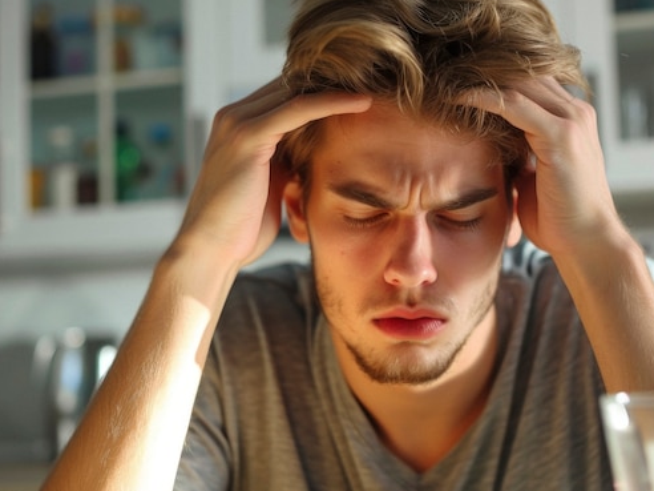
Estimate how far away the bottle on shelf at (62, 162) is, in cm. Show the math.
Edges: (62, 124), (63, 210)
True size ≈ 21.6 cm
Size in the image = √((63 - 62)² + (210 - 124)²) = 86 px
Focal length ≈ 980 px
Distance = focal length × true size / size in the image = 980 × 21.6 / 86 = 246.1 cm
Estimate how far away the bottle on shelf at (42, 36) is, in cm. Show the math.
Edges: (44, 2), (43, 78)
True size ≈ 19.8 cm
Size in the image = √((44 - 43)² + (78 - 2)²) = 76 px
Distance = focal length × true size / size in the image = 980 × 19.8 / 76 = 255.3 cm
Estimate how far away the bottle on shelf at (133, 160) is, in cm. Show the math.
Edges: (124, 119), (124, 200)
True size ≈ 20.3 cm
Size in the image = 200 - 119 = 81 px
Distance = focal length × true size / size in the image = 980 × 20.3 / 81 = 245.6 cm
